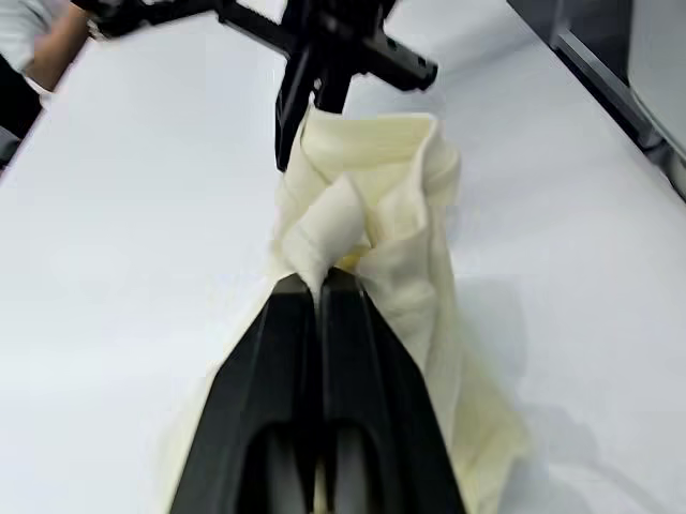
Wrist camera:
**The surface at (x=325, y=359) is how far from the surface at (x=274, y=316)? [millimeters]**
approximately 15 mm

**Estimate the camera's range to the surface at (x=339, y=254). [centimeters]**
approximately 9.0 cm

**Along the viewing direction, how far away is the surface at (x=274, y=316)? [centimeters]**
approximately 6.7 cm

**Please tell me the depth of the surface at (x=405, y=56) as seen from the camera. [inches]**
approximately 7.7 in

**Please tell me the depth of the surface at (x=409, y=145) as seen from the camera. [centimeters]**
approximately 11.1 cm

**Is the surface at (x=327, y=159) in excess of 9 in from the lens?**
no

